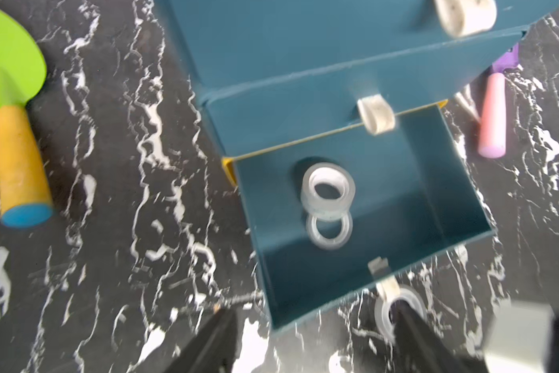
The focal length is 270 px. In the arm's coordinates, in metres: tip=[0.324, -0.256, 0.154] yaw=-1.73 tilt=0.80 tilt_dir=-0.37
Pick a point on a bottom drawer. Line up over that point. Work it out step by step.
Bottom drawer: at (407, 203)
Going straight down, the gripper lands at: (284, 288)
Offset right in the image: about 0.120 m
Offset up in the image: about 0.072 m
Image right, in the arm's axes = (cos(yaw), sin(yaw)) = (cos(-1.73), sin(-1.73)) = (-0.159, -0.987)
Image up, in the arm's axes = (-sin(yaw), cos(yaw)) = (0.987, -0.159)
Move = offset right * image right + offset up * image up = 0.120 * (-0.159, -0.987) + 0.072 * (0.987, -0.159) = (0.052, -0.130) m
New position = tip + move = (0.324, -0.256) + (0.052, -0.130) = (0.376, -0.386) m
Length of the move = sqrt(0.052^2 + (-0.130)^2) = 0.140 m
Lined up already (within 0.02 m)? 0.140 >= 0.02, so no
